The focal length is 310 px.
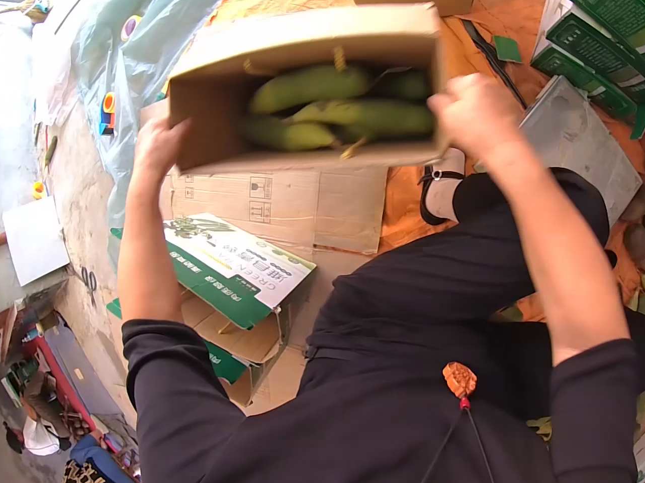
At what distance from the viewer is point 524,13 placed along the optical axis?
482 millimetres

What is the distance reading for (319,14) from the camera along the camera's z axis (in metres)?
0.630

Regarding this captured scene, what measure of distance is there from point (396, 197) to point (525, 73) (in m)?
0.443

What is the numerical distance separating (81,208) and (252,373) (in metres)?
1.130

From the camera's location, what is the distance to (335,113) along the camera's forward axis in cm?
44.6

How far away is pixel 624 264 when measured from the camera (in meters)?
0.536

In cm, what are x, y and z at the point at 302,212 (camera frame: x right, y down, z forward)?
(-4.9, -7.2, 75.9)

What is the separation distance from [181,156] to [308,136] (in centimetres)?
20.2

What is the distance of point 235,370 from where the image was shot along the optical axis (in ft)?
1.792

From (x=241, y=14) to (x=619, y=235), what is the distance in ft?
3.961

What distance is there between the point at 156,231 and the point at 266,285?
28.1cm

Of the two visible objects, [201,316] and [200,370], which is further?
[201,316]

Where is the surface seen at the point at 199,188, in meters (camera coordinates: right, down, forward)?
(-0.352, -0.149, 0.822)

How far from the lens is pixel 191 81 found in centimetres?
35.8

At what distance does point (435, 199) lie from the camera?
22.89 inches

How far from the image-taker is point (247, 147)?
21.25 inches

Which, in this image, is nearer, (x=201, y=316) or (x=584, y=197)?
(x=584, y=197)

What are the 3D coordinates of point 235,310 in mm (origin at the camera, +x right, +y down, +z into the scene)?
(-139, 107, 463)

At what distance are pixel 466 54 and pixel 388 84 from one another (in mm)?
321

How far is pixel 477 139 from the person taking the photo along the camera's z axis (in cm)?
22.7
